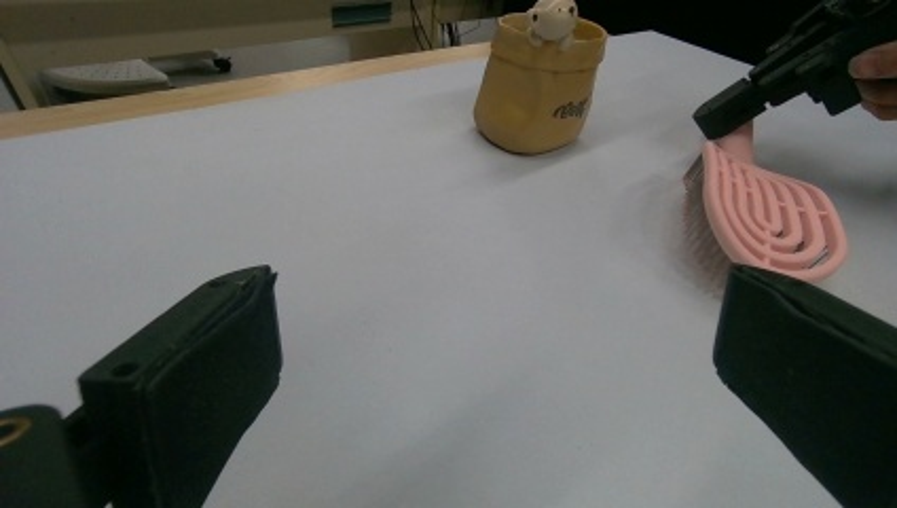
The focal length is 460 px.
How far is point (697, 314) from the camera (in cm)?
22.3
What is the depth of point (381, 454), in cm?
15.7
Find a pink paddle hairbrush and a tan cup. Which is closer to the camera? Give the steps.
Pink paddle hairbrush: at (773, 212), depth ≈ 25.4 cm
Tan cup: at (538, 85), depth ≈ 29.5 cm
Comparison: 25.4 < 29.5
Answer: pink paddle hairbrush
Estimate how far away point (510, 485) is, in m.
0.152
